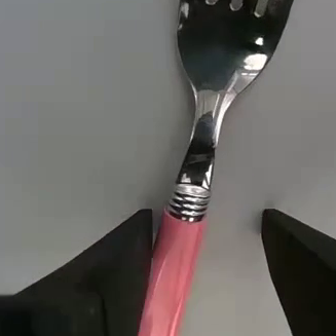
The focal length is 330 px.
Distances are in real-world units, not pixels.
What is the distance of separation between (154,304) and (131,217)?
28 mm

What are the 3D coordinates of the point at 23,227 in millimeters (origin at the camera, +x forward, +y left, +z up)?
(108, 46, -19)

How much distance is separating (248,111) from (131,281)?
2.00 inches

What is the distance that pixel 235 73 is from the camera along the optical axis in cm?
8.3

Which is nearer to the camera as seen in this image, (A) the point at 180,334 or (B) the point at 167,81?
(B) the point at 167,81

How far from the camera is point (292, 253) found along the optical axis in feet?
0.284

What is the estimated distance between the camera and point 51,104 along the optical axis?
3.56 inches

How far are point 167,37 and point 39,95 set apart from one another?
0.037 metres

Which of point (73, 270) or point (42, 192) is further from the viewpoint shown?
point (42, 192)

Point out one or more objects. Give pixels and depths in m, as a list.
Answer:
- pink-handled fork [191,182]: 0.092 m

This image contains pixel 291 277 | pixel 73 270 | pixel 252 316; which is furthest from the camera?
pixel 252 316

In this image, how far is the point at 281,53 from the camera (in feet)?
0.264

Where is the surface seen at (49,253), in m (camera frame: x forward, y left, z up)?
(0.111, 0.039, -0.028)

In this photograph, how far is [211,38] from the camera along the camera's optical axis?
8.1 centimetres

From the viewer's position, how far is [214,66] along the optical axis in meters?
0.083

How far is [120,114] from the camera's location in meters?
0.090

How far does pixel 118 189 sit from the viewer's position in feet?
0.328

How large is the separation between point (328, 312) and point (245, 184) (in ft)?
0.128
